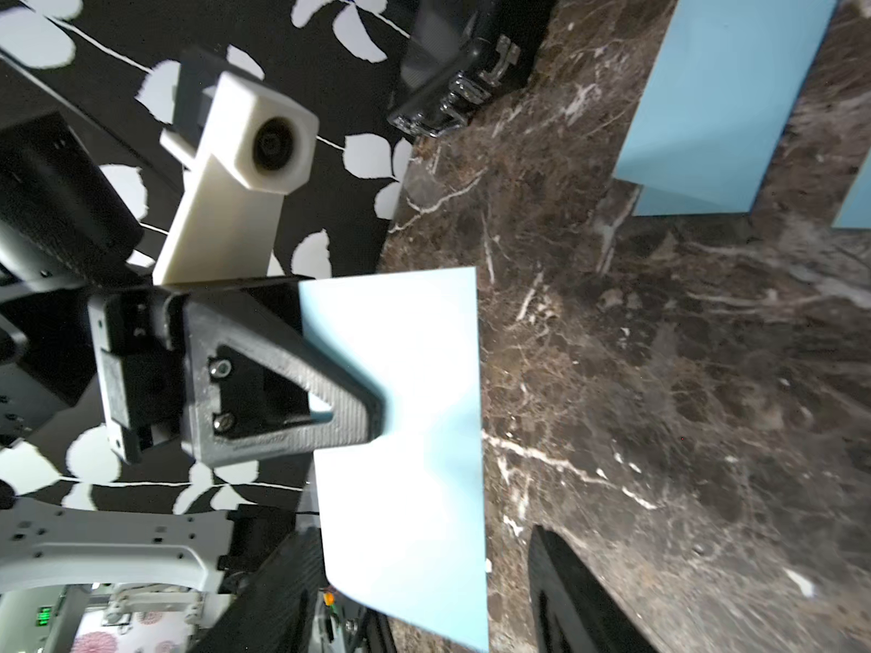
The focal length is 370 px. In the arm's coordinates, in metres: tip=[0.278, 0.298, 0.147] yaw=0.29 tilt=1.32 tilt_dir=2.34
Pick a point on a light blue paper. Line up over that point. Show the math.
Light blue paper: pixel (399, 488)
Where the gripper would land: (712, 564)
Gap right in the picture ≈ -0.017 m
Gap up in the picture ≈ 0.017 m
Picture right, in the arm's axes = (cos(yaw), sin(yaw)) = (cos(0.29), sin(0.29)) = (0.958, 0.286)
Picture up, in the arm's axes = (-sin(yaw), cos(yaw)) = (-0.286, 0.958)
Move = gap right * picture right + gap up * picture up = -0.017 * (0.958, 0.286) + 0.017 * (-0.286, 0.958) = (-0.021, 0.011) m
Target = tip + move = (0.278, 0.298) + (-0.021, 0.011) = (0.257, 0.309) m
Distance to move = sqrt((-0.021)^2 + 0.011^2) = 0.024 m
Already lined up (within 0.02 m)? 0.024 >= 0.02, so no
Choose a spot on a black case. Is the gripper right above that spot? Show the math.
Black case: pixel (476, 42)
Where the gripper would land: (712, 564)
Gap right in the picture ≈ -0.008 m
Gap up in the picture ≈ 0.375 m
Picture right, in the arm's axes = (cos(yaw), sin(yaw)) = (cos(0.29), sin(0.29)) = (0.958, 0.286)
Picture up, in the arm's axes = (-sin(yaw), cos(yaw)) = (-0.286, 0.958)
Move = gap right * picture right + gap up * picture up = -0.008 * (0.958, 0.286) + 0.375 * (-0.286, 0.958) = (-0.115, 0.357) m
Target = tip + move = (0.278, 0.298) + (-0.115, 0.357) = (0.163, 0.655) m
Distance to move = sqrt((-0.115)^2 + 0.357^2) = 0.375 m
Lined up (within 0.02 m)? 0.375 >= 0.02, so no
